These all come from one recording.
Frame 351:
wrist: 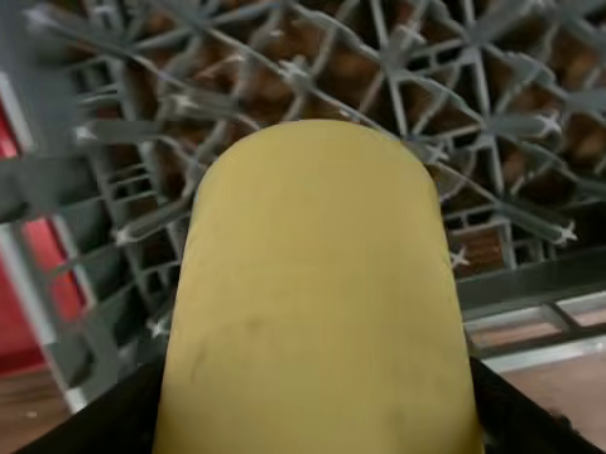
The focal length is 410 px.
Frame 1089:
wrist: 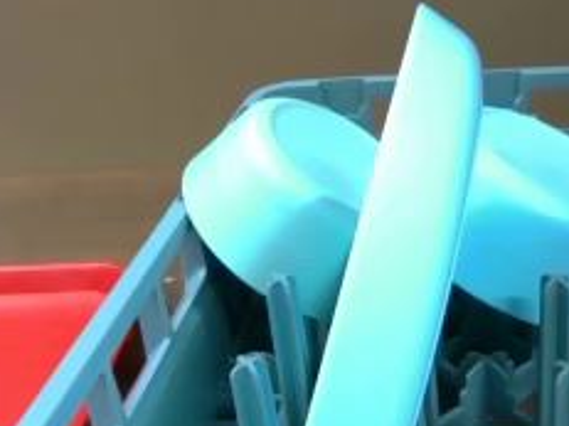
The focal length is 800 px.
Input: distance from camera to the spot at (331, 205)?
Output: 34.4 cm
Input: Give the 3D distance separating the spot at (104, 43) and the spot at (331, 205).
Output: 34.7 cm
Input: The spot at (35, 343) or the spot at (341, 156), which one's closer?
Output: the spot at (341, 156)
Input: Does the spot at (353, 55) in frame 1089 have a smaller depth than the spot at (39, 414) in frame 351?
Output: no
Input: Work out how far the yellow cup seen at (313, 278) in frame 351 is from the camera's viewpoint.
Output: 7.6 cm
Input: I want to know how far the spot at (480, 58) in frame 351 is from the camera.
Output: 25.1 cm
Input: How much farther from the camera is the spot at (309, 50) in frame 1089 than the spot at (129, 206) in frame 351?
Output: 31.0 cm
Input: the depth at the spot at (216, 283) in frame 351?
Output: 8.2 cm
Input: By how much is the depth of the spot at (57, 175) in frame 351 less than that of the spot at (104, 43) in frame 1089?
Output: 37.5 cm
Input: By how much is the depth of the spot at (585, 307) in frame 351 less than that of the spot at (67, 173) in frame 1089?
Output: 45.3 cm
